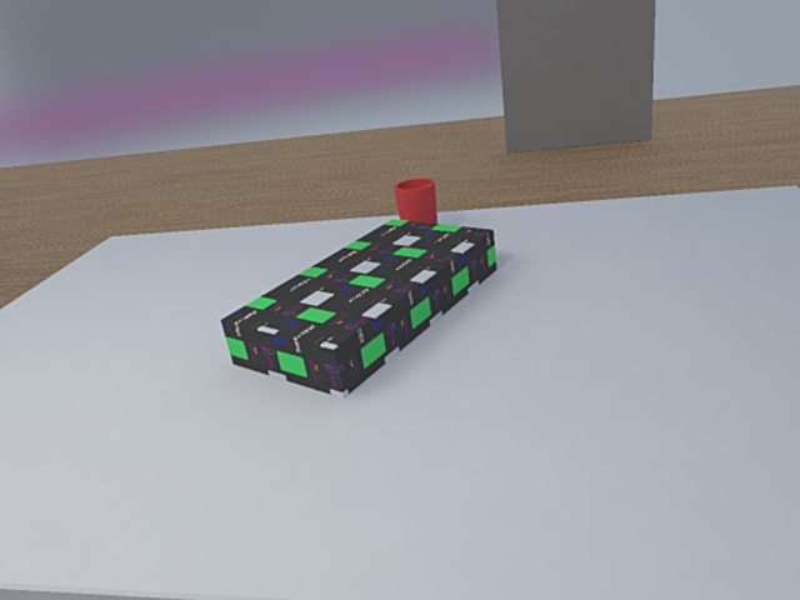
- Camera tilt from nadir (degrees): 65°
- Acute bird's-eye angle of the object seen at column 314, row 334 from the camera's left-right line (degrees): 55°
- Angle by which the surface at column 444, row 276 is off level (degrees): 89°
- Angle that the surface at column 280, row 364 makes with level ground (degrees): 90°
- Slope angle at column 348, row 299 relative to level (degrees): 0°
